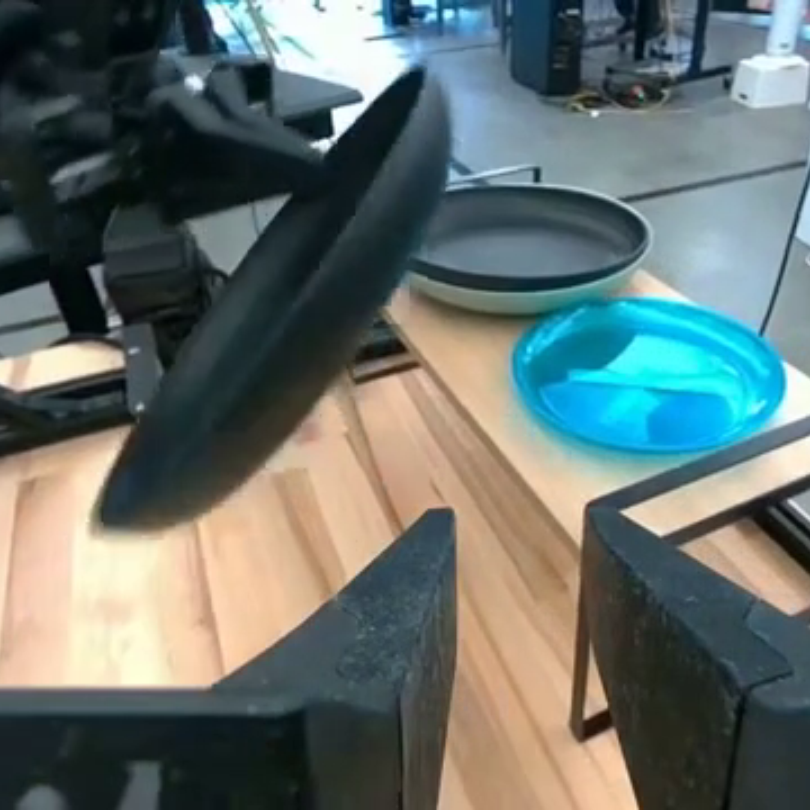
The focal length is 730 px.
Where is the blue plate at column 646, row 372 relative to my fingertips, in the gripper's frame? 10.4 centimetres to the right, 7.8 centimetres down and 32.8 centimetres forward
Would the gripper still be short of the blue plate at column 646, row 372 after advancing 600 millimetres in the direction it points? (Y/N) N
